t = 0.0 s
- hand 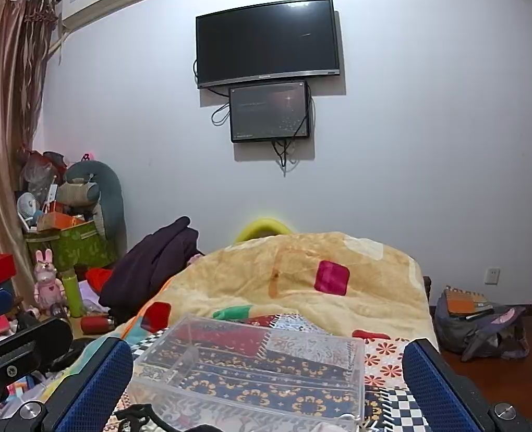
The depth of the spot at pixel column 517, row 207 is 1.36 meters.
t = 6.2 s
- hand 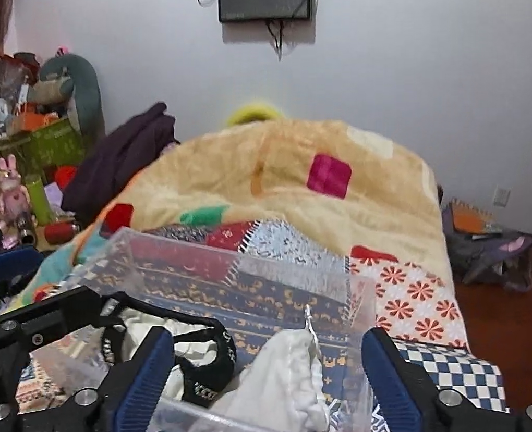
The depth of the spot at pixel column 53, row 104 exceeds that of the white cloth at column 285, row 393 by 1.24 meters.
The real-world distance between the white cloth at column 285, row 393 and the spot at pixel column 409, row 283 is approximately 0.32 meters.
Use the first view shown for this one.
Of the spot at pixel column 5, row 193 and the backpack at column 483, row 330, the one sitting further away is the spot at pixel column 5, row 193.
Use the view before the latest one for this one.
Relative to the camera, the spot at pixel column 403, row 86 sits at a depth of 1.41 meters.
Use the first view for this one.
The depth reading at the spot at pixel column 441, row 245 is 1.51 meters.
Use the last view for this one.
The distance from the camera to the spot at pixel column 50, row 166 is 1.11 meters.
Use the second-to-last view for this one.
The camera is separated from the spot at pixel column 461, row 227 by 1.47 meters.
